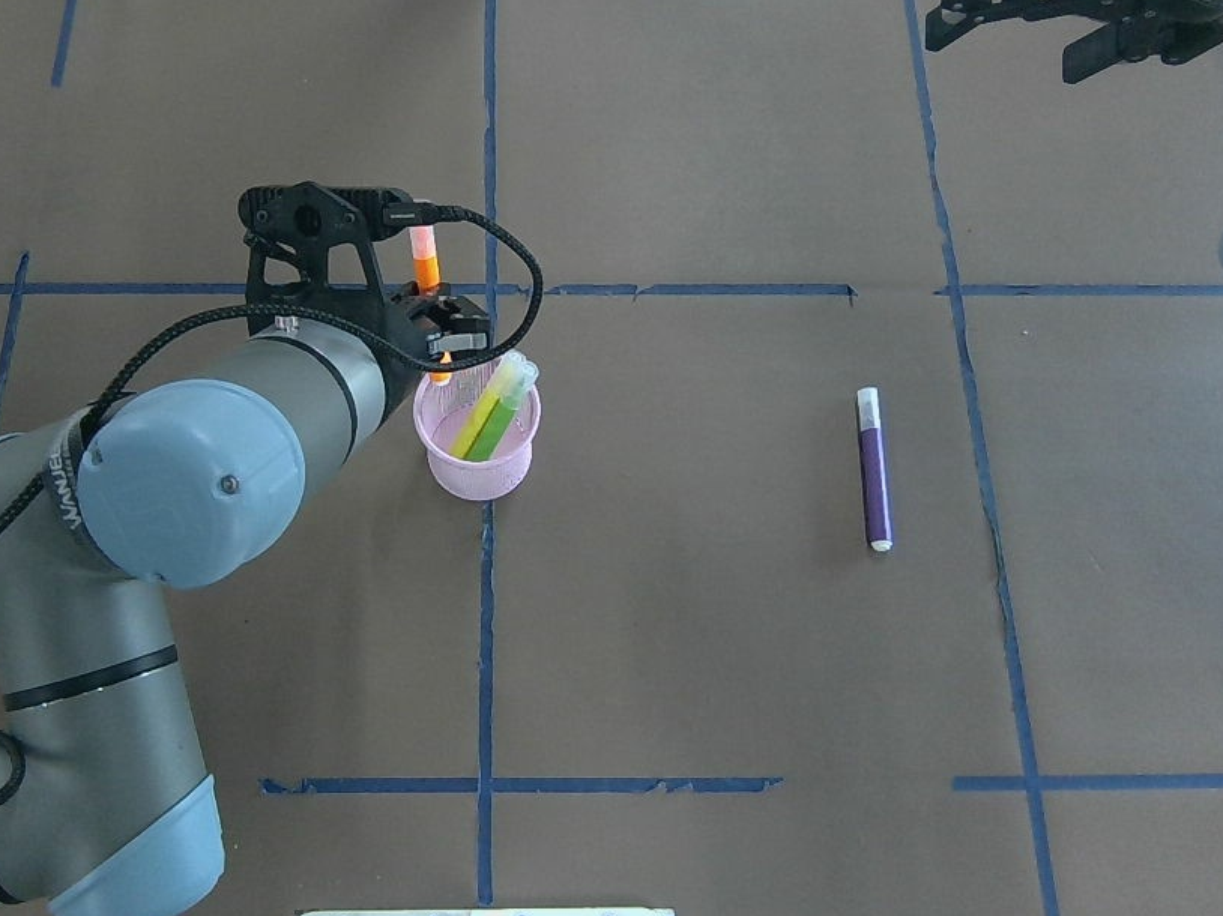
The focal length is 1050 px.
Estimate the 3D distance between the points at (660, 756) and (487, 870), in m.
0.146
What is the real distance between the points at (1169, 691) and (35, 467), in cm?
79.7
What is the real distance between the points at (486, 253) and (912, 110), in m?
0.420
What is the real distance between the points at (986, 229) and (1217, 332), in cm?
20.6
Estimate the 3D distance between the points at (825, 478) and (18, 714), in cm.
61.1
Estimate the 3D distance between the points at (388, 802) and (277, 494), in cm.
41.9
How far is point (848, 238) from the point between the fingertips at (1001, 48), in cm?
33.7
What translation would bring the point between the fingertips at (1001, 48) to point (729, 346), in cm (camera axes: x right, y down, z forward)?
-9.1, 14.7, 29.7
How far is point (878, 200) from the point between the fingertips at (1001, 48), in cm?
35.0
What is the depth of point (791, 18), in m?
1.003
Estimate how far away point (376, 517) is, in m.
0.826
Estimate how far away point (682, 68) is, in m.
0.982
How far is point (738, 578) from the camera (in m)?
0.813
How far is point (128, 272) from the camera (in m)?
0.898
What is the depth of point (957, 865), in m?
0.737
